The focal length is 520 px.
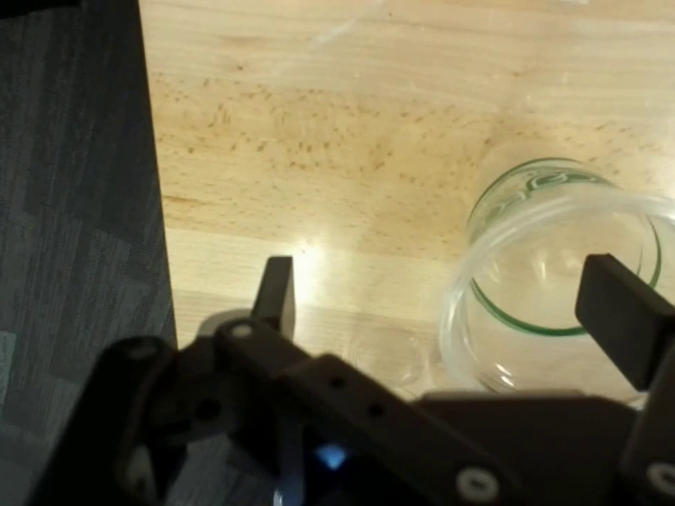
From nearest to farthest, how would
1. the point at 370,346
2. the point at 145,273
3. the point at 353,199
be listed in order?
the point at 353,199, the point at 370,346, the point at 145,273

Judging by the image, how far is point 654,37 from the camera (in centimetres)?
21.1

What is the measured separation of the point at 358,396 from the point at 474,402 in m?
0.022

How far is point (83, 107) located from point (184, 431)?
121.9cm

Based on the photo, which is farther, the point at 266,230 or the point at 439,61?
the point at 266,230

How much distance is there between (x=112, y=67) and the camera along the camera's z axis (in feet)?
3.591

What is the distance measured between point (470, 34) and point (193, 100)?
0.135m

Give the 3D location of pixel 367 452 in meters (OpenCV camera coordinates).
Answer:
(0.004, 0.029, 0.075)

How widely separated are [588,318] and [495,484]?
0.346ft

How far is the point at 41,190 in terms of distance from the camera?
125.3 centimetres

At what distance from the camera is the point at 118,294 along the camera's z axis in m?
1.350

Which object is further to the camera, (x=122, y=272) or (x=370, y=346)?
(x=122, y=272)

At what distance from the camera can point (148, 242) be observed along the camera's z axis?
1267 millimetres

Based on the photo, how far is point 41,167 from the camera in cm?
122.6

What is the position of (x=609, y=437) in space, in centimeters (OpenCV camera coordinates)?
(4.4, 3.0, 8.2)

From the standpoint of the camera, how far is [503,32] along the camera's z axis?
0.721ft

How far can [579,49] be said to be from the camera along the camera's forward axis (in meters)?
0.218

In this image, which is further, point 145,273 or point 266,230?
point 145,273

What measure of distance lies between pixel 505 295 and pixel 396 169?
93 mm

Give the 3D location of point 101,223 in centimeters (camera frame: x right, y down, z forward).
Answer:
(-56.7, -7.2, 126.4)

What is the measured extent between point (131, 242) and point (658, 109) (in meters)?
1.230

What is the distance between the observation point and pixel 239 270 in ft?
0.981

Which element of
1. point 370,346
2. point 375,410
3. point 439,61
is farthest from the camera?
point 370,346
